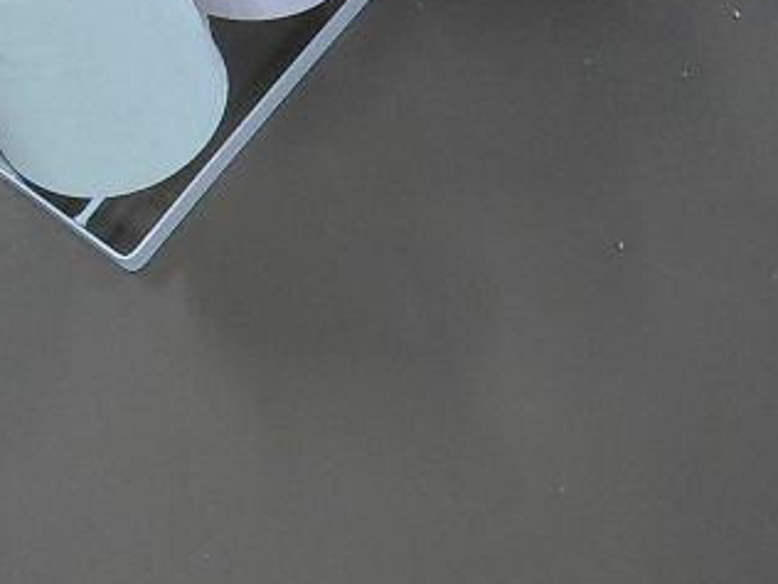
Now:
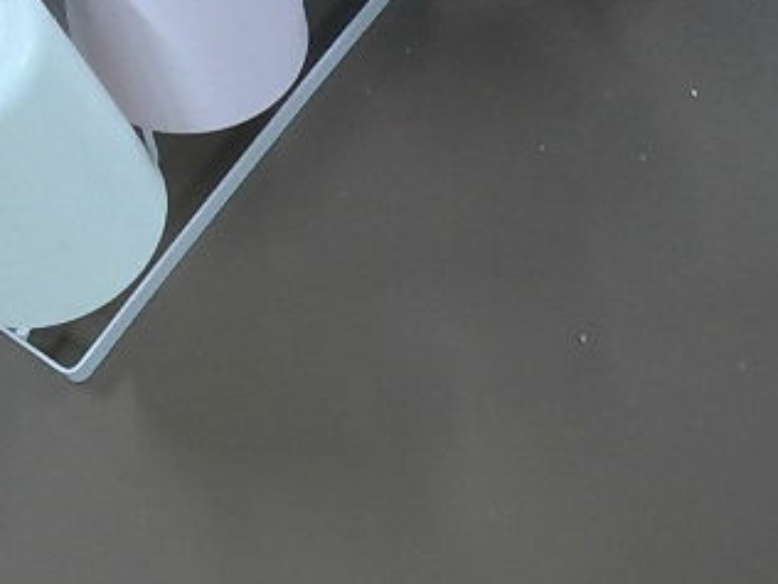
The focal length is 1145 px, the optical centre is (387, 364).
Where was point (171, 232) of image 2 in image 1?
[229, 124]
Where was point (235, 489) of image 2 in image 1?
[279, 377]
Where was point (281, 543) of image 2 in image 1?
[323, 430]
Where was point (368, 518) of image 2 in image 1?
[406, 409]
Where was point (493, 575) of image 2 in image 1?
[526, 467]
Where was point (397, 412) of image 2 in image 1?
[438, 310]
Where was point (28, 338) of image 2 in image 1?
[87, 225]
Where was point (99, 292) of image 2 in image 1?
[162, 165]
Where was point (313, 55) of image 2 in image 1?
out of view
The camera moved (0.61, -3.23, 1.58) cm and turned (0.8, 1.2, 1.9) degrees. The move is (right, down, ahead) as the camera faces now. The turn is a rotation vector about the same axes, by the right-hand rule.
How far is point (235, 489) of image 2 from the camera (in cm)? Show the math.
Match in image 1: (279, 377)
Lens distortion: small
With the camera's turn undone = (279, 377) rotated by (-0.8, -1.2, -1.9) degrees = (255, 397)
Shift in y = 397 - 489 = -92 px
Pixels from centre = 397 - 364 = 33 px
Depth = (focal length * move down - pixels from centre * move ahead) / shift = (1145 * (-3.23) - 33 * 1.58) / (-92) = (-3698.35 - 52.14) / (-92) = -3750.49 / (-92) = 40.8 cm
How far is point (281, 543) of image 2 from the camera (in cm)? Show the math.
Match in image 1: (323, 430)
Lens distortion: small
With the camera's turn undone = (323, 430) rotated by (-0.8, -1.2, -1.9) degrees = (301, 449)
Shift in y = 449 - 543 = -94 px
Pixels from centre = 449 - 364 = 85 px
Depth = (focal length * move down - pixels from centre * move ahead) / shift = (1145 * (-3.23) - 85 * 1.58) / (-94) = (-3698.35 - 134.3) / (-94) = -3832.65 / (-94) = 40.8 cm
